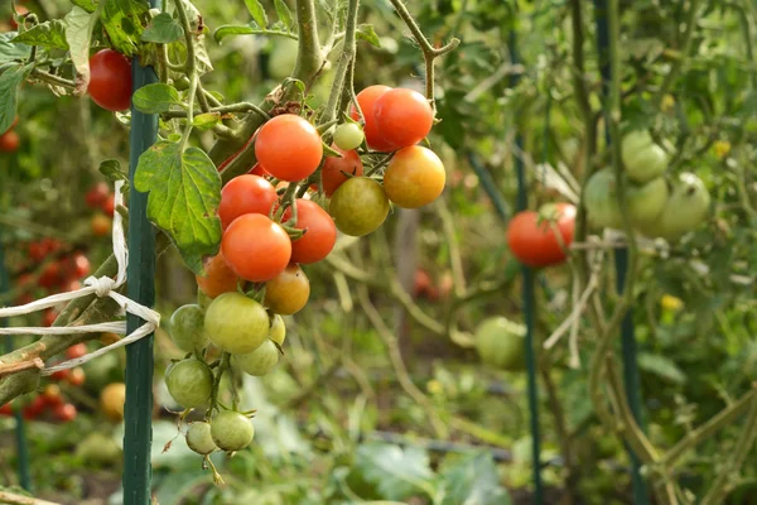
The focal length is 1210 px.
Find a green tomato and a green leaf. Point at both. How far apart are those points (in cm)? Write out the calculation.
Green tomato: pixel (236, 323), depth ≈ 51.8 cm
Green leaf: pixel (182, 198), depth ≈ 52.6 cm
Offset across the image ≈ 5.9 cm
Depth offset = 52.6 − 51.8 = 0.8 cm
Straight-line distance = √(offset across the image² + depth offset²) = √(5.9² + 0.8²) = 6.0 cm
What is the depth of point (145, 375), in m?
0.583
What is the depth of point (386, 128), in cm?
54.8
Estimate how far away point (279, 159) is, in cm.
51.7
